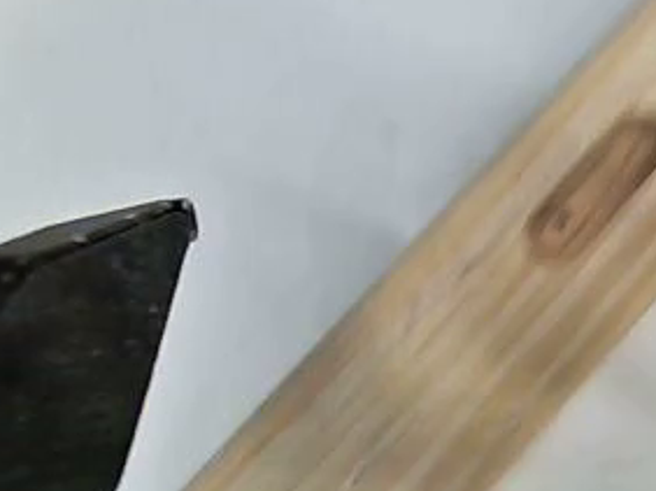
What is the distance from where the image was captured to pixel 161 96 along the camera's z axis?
18.7 centimetres

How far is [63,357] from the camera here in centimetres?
7.7

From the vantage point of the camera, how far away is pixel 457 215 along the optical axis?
134 mm

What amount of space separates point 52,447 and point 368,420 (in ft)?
0.215

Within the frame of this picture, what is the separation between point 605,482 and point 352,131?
8.9 cm

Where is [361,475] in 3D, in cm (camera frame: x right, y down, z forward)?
(0.6, 4.1, 12.9)

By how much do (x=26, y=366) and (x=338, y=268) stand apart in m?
0.084

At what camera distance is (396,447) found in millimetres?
128

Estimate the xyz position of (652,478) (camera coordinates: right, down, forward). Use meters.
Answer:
(0.055, 0.040, 0.117)

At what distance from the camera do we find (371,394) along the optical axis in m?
0.131

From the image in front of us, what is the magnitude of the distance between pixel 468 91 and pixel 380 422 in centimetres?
7.1

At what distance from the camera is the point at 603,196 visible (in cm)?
12.5

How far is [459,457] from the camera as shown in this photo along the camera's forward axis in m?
0.124

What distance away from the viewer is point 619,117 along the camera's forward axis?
0.128 metres

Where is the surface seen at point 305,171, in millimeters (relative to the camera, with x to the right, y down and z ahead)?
(-5, -17, 161)

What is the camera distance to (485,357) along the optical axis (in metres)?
0.126
